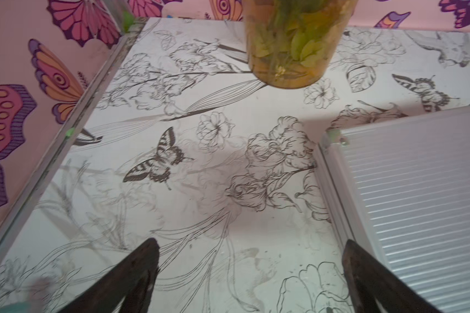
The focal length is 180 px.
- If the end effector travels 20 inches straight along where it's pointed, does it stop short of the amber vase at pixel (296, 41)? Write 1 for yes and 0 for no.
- 0
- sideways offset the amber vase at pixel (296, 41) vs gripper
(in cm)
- Looks like 6 centimeters right.
